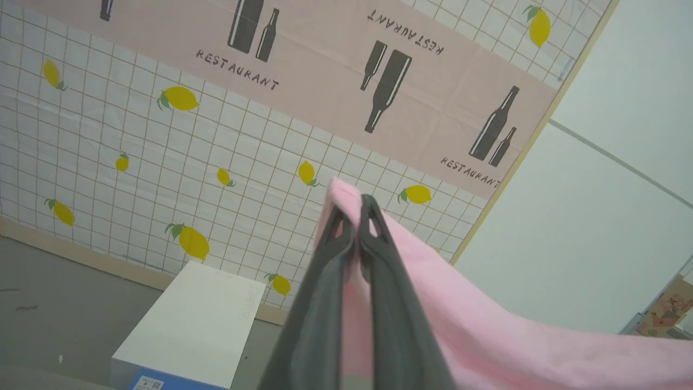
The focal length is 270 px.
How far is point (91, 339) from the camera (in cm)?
57.9
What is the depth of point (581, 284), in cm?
103.6
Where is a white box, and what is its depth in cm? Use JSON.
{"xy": [184, 343], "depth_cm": 52.2}
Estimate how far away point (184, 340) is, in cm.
52.5
